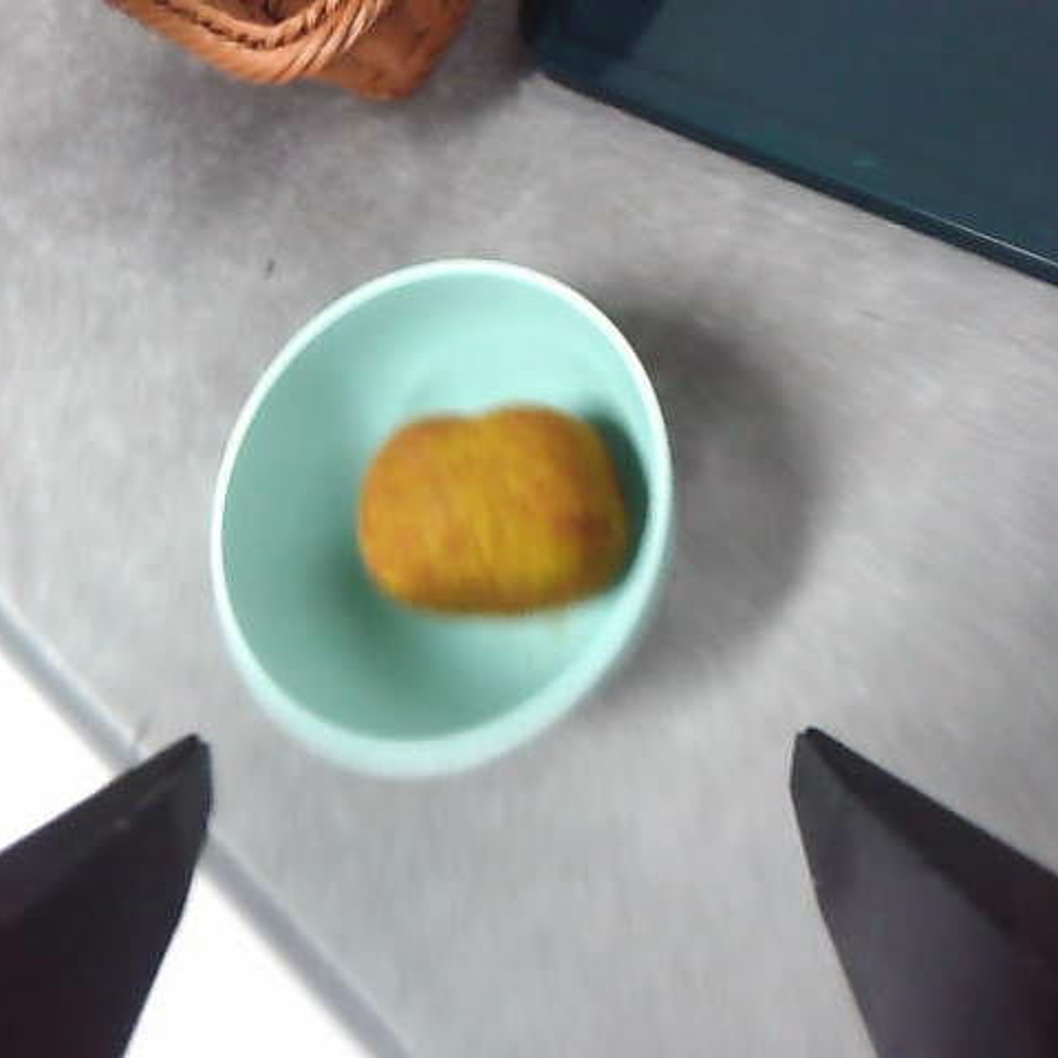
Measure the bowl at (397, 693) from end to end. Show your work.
Actual size ~ 12.6 cm
Endpoints: (441, 261), (441, 772)
Size in the image = 772 - 261 = 511 px
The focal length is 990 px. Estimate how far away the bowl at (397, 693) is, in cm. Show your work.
Distance from the camera = focal length * actual size / size in the image = 990 * 12.6 / 511 = 24.4 cm
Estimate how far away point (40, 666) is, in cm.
34.5
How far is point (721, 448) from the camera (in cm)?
26.6
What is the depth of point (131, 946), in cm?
10.1
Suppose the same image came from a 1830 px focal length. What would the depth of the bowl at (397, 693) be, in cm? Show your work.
Distance from the camera = focal length * actual size / size in the image = 1830 * 12.6 / 511 = 45.1 cm
